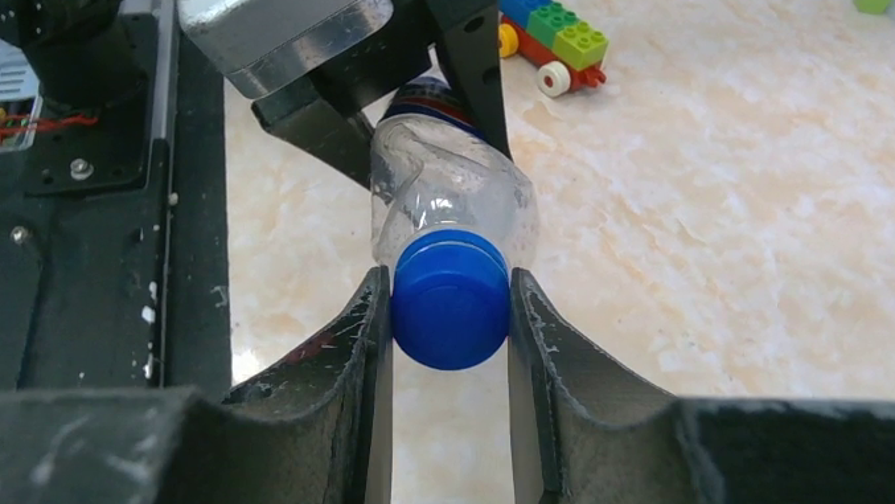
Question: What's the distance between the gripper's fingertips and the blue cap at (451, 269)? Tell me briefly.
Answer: Measured at the fingertips, my distance to the blue cap at (451, 269) is 1.6 cm.

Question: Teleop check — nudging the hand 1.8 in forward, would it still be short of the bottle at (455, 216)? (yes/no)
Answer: No.

